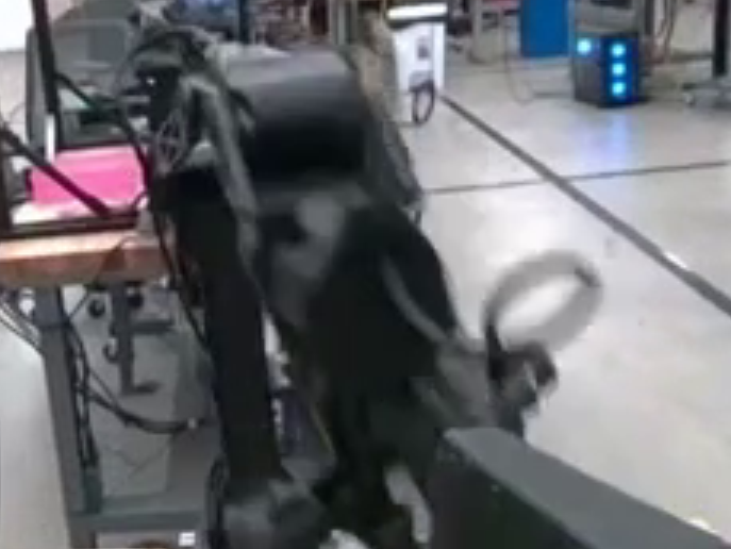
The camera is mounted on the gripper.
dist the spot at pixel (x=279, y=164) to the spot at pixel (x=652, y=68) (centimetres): 633
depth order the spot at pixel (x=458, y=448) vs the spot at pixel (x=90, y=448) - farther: spot at pixel (x=90, y=448)
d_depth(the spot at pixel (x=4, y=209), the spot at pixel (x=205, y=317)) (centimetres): 136
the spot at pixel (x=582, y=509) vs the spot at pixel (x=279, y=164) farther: spot at pixel (x=279, y=164)
